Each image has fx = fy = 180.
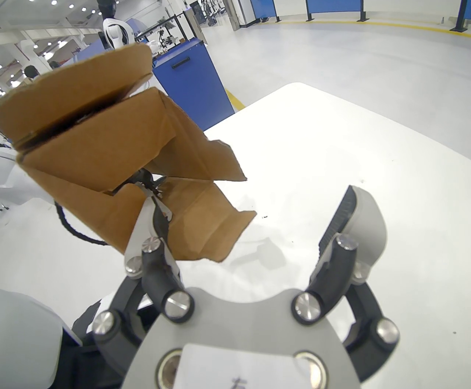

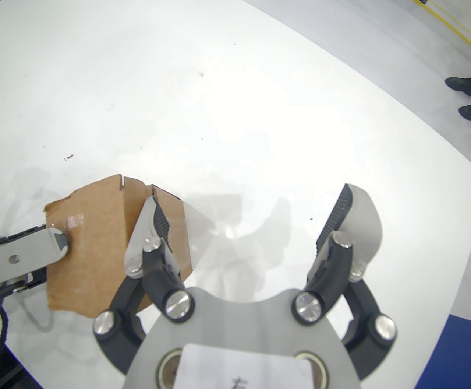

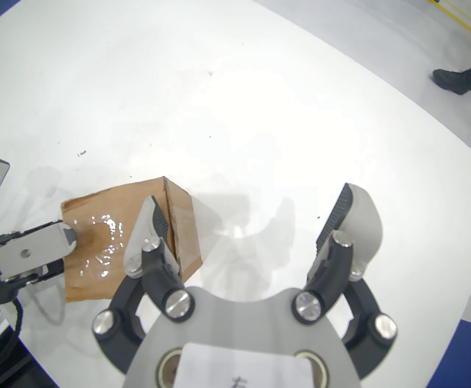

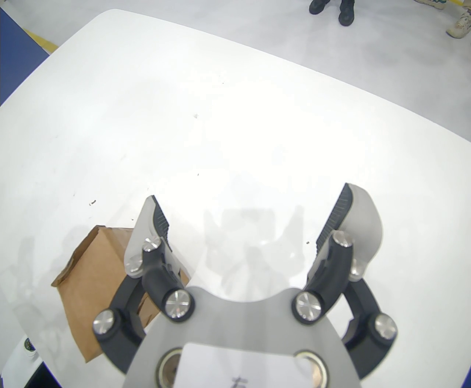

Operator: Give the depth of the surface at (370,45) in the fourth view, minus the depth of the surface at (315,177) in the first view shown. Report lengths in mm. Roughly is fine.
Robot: 775mm.
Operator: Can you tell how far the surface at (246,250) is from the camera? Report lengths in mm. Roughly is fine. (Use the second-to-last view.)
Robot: Approx. 202mm.
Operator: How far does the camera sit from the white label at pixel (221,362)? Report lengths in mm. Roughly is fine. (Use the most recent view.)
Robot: Approx. 45mm.
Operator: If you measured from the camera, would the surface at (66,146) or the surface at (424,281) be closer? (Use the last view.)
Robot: The surface at (424,281).
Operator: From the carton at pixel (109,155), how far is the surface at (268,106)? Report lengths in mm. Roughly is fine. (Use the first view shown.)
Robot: Approx. 642mm.
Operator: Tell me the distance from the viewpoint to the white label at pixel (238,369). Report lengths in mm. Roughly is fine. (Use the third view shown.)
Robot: Approx. 44mm.
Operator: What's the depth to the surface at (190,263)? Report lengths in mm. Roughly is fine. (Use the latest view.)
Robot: Approx. 219mm.
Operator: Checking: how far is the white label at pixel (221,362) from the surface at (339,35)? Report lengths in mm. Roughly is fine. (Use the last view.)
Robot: Approx. 1809mm.
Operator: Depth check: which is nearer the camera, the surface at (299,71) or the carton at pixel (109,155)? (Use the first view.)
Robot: The carton at pixel (109,155).
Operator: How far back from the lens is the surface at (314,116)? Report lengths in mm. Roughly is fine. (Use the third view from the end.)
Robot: Approx. 256mm.
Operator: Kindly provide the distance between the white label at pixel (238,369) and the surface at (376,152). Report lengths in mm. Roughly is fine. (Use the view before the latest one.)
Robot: Approx. 290mm.
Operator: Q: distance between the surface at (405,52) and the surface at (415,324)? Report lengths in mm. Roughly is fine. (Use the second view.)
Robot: Approx. 1942mm.
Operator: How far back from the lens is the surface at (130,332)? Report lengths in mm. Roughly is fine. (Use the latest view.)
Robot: Approx. 67mm.
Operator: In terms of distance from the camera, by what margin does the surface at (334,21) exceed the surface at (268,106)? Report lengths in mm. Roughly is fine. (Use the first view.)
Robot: Approx. 2344mm.
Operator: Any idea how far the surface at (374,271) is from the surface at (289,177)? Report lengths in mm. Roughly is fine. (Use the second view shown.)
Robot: Approx. 154mm.
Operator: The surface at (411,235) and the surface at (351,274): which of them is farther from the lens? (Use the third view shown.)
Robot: The surface at (411,235).
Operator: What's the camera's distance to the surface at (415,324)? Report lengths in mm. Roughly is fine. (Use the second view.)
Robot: Approx. 195mm.
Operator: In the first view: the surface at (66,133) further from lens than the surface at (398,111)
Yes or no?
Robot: No.
